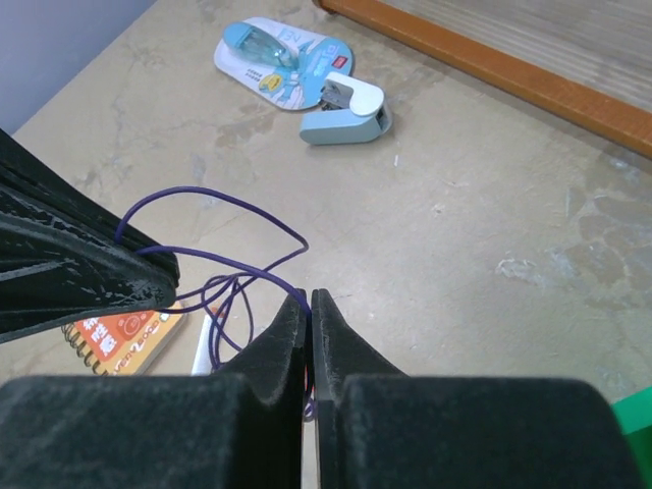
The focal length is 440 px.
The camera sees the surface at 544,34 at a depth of 32.1 centimetres.
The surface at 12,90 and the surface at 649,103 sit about 67.2 centimetres from each other.
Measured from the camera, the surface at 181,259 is 35.9 centimetres away.
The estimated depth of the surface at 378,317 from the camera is 28.0 centimetres.
